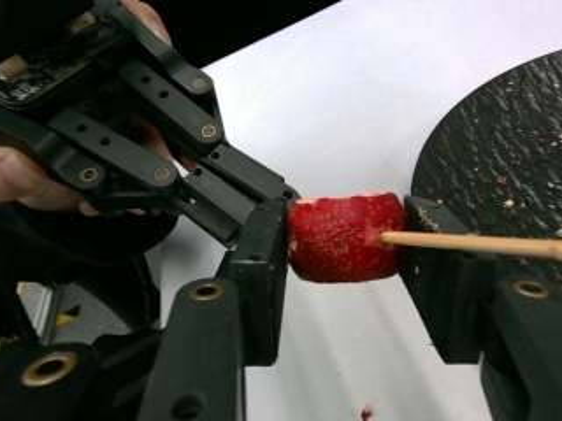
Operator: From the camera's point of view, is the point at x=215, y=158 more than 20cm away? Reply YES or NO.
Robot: NO
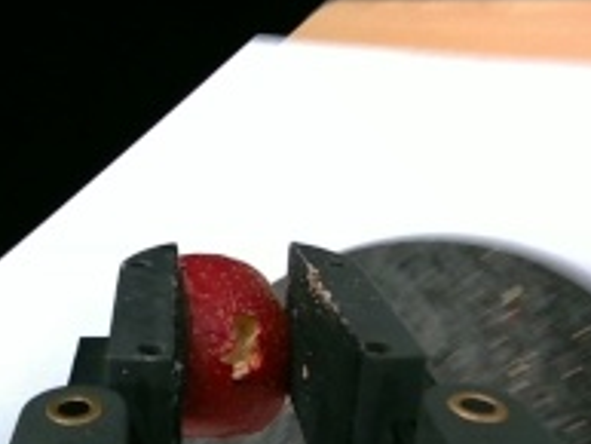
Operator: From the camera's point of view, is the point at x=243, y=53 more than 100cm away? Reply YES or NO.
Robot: NO
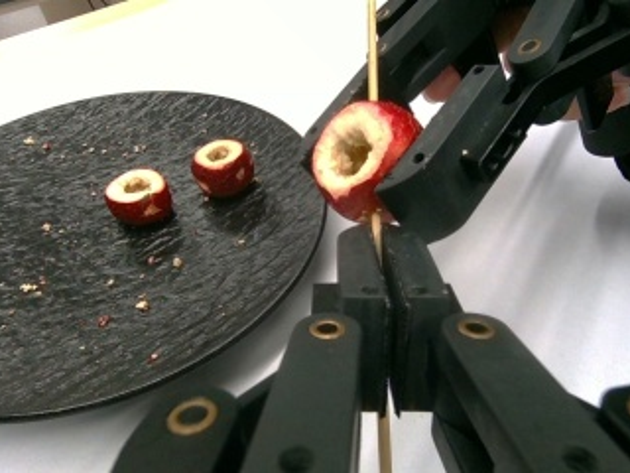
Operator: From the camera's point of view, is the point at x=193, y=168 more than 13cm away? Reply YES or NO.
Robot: YES
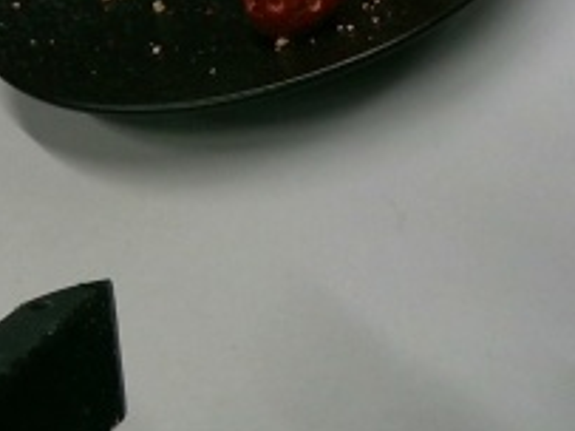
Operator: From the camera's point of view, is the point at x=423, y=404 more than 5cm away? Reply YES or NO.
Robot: YES
